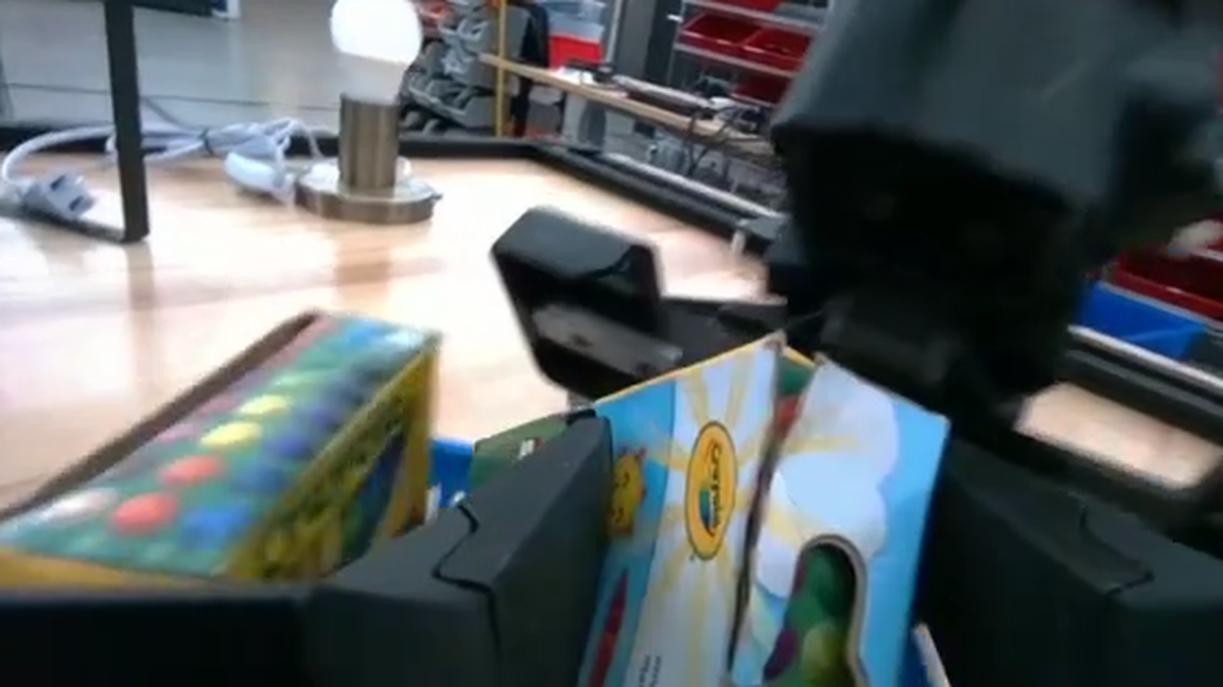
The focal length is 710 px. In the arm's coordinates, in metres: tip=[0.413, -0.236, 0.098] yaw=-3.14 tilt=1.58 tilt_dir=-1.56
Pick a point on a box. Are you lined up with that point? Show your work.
Box: at (257, 484)
Spot straight below the gripper: below the image
Offset right in the image ≈ -0.065 m
Offset up in the image ≈ -0.017 m, after correcting for the viewing angle (in raw pixels, the point is above the landing spot)
Image right, in the arm's axes = (cos(yaw), sin(yaw)) = (cos(-3.14), sin(-3.14)) = (-1.000, -0.002)
Image up, in the arm's axes = (-sin(yaw), cos(yaw)) = (0.002, -1.000)
Move = offset right × image right + offset up × image up = -0.065 × (-1.000, -0.002) + (-0.017) × (0.002, -1.000) = (0.065, 0.017) m
Goal = tip + move = (0.413, -0.236) + (0.065, 0.017) = (0.478, -0.219) m
Length of the move = √(0.065² + 0.017²) = 0.067 m
Lined up (within 0.02 m)? 0.067 ≥ 0.02, so no
